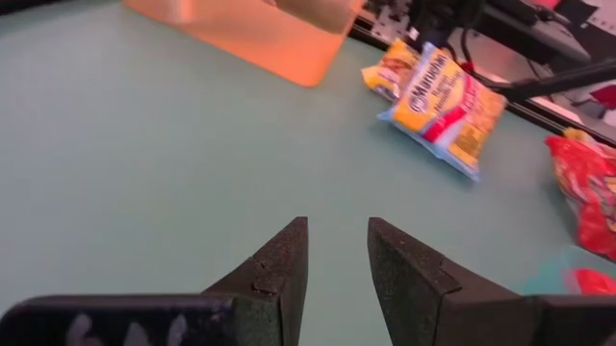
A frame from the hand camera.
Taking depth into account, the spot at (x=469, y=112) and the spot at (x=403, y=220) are 156 mm apart.
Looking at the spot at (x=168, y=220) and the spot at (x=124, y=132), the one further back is the spot at (x=124, y=132).
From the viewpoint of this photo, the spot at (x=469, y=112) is 329 mm away.
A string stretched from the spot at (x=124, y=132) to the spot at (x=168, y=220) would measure 82 mm.
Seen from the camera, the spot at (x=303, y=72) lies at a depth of 329 mm.
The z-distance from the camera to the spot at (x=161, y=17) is 327 mm.
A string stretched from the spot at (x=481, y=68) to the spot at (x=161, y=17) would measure 471 mm.
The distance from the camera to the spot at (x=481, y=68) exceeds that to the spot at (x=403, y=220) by 245 mm.
